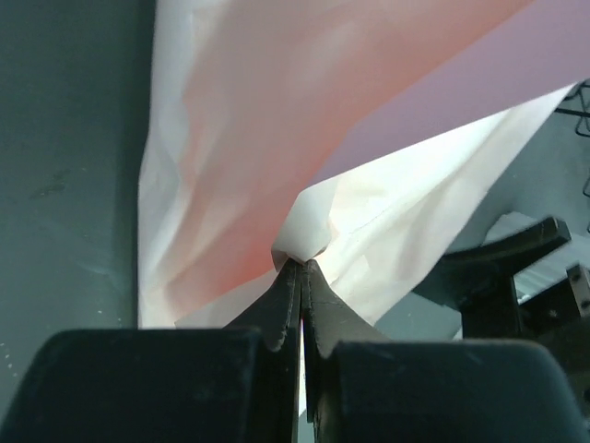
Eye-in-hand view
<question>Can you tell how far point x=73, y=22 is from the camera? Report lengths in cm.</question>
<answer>roughly 14 cm</answer>
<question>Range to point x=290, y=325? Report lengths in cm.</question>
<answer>roughly 8 cm</answer>
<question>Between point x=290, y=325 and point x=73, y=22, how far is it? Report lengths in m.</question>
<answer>roughly 0.15 m</answer>
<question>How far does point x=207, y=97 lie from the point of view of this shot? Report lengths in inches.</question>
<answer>roughly 7 in</answer>
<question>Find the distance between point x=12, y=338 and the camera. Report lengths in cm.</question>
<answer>roughly 17 cm</answer>
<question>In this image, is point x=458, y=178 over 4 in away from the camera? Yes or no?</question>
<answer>yes</answer>
